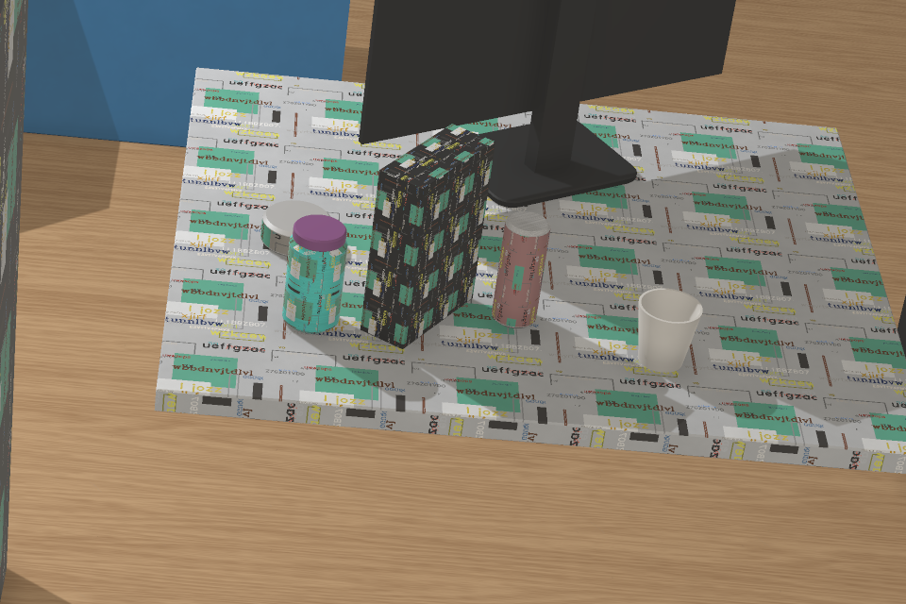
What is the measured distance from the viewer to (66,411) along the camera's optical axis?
174.82 inches

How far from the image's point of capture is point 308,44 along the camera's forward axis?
5.12m

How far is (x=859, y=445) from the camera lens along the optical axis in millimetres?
3038

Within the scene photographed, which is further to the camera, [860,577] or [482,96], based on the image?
[860,577]

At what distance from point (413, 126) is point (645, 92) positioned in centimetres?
237.1

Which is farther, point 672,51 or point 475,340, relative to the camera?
point 672,51

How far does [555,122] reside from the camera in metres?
3.43

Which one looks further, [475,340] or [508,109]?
[508,109]

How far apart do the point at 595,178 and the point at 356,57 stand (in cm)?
223.7

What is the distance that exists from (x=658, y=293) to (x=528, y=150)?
1.343 ft

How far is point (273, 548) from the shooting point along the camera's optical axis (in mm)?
4197

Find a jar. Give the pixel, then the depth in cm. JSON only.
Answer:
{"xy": [315, 274], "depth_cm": 304.9}

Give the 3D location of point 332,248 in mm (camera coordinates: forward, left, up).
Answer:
(3039, 136, 60)

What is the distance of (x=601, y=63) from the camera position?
3.46 meters

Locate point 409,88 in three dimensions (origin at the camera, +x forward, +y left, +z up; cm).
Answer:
(330.6, 5.4, 26.3)

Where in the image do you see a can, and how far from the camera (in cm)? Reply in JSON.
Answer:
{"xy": [521, 269], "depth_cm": 311.2}

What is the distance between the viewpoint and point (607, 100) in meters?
5.61

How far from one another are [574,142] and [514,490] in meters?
1.01

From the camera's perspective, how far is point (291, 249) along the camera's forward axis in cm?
305.5
